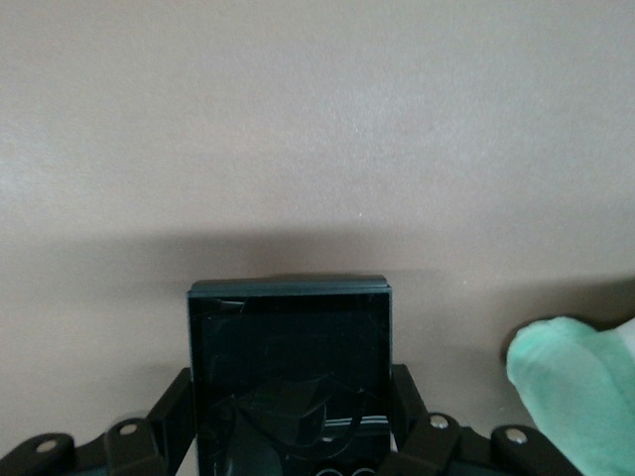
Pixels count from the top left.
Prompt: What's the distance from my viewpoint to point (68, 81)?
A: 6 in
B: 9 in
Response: A: 6 in

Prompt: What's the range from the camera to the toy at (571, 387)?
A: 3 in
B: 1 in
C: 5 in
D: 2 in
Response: C: 5 in

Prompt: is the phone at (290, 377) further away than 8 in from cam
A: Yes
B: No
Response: B: No

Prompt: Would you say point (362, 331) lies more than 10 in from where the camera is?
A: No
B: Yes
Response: A: No

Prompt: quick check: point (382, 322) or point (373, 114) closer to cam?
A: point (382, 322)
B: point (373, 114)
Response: A: point (382, 322)

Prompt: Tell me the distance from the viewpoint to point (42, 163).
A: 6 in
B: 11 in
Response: A: 6 in

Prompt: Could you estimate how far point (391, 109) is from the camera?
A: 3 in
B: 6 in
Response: B: 6 in

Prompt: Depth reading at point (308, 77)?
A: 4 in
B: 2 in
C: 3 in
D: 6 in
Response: D: 6 in

